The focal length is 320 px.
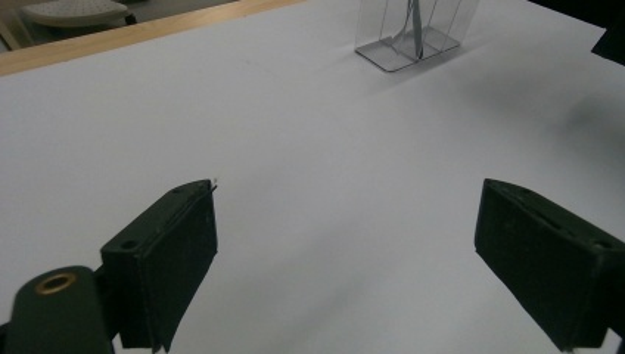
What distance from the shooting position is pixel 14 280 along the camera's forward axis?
0.176 metres

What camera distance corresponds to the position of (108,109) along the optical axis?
0.900 feet

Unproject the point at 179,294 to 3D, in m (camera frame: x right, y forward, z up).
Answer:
(-0.032, 0.075, -0.028)

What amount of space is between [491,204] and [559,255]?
24 mm

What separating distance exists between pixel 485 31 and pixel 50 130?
48.4 cm

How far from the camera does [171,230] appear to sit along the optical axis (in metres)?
0.071

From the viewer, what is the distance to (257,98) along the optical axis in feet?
0.970

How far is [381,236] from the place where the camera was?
20.6 centimetres

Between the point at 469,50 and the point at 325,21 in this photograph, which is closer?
the point at 469,50

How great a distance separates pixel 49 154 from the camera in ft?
0.784

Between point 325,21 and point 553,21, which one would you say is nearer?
point 325,21

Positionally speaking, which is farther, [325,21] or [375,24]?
[325,21]

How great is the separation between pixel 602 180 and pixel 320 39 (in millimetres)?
300

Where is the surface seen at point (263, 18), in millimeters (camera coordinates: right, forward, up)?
(-63, 403, 200)

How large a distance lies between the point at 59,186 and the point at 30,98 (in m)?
0.121

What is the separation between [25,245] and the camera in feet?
0.625

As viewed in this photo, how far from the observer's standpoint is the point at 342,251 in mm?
198

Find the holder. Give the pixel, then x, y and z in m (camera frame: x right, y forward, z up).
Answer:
[386, 50], at (0.076, 0.330, 0.130)
